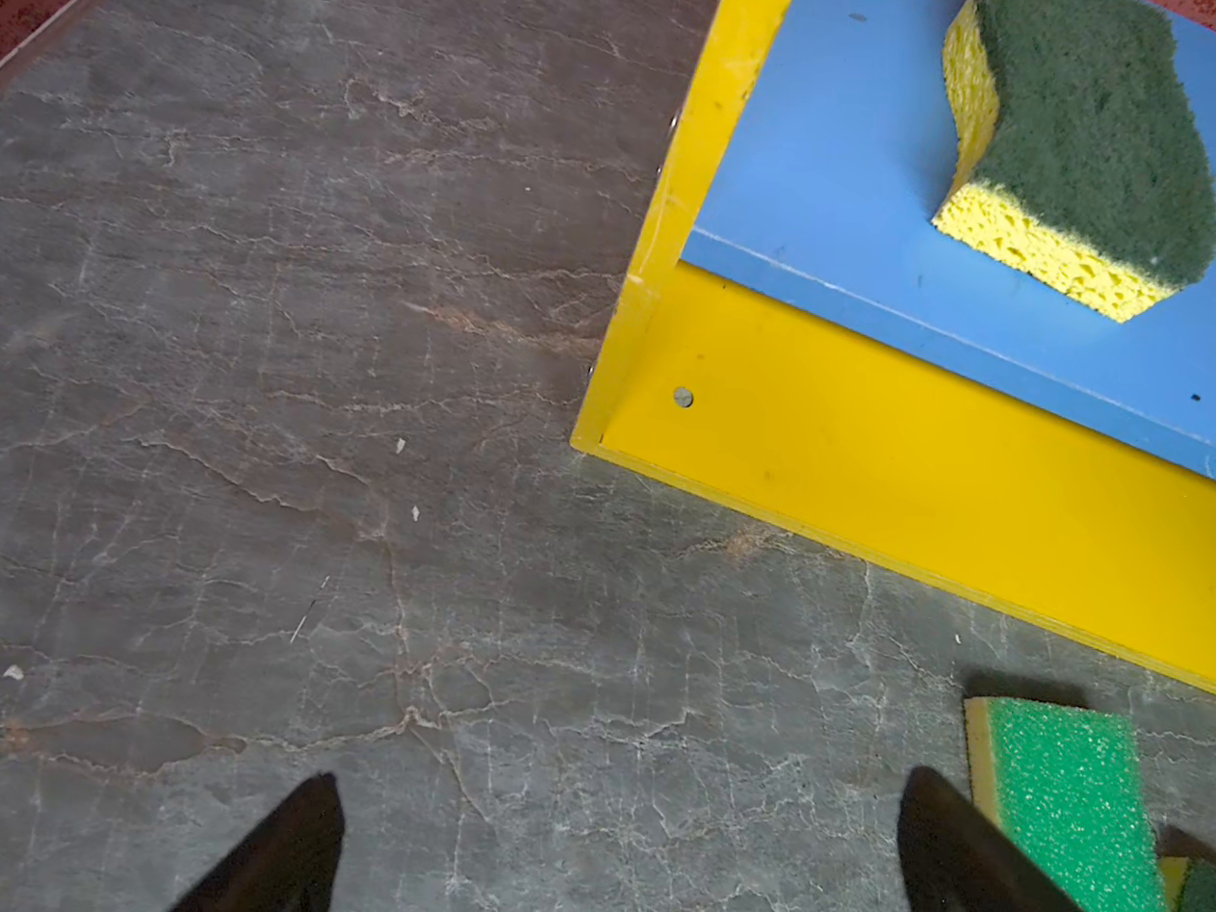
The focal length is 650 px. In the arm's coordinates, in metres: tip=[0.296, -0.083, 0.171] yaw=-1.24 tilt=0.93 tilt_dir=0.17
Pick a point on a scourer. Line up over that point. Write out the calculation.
Scourer: at (1079, 198)
Where the gripper would land: (517, 788)
Error right in the image ≈ 0.125 m
Error up in the image ≈ 0.131 m
Image right, in the arm's axes = (cos(yaw), sin(yaw)) = (cos(-1.24), sin(-1.24)) = (0.325, -0.946)
Image up, in the arm's axes = (-sin(yaw), cos(yaw)) = (0.946, 0.325)
Move = error right × image right + error up × image up = 0.125 × (0.325, -0.946) + 0.131 × (0.946, 0.325) = (0.165, -0.076) m
Target = tip + move = (0.296, -0.083) + (0.165, -0.076) = (0.461, -0.159) m
Length of the move = √(0.165² + (-0.076)²) = 0.182 m
Lined up before the move (within 0.02 m)? 0.182 ≥ 0.02, so no
